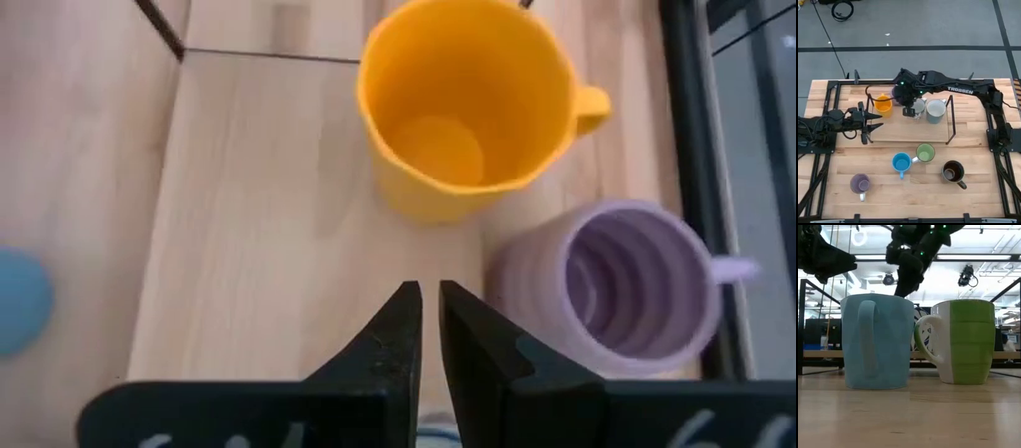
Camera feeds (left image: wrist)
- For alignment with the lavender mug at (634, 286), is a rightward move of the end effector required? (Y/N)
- Y
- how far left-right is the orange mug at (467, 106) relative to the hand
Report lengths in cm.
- That's 2.9 centimeters right.
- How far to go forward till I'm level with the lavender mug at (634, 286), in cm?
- 10.9 centimeters ahead.
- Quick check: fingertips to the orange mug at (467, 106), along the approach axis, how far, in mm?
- The orange mug at (467, 106): 139 millimeters.
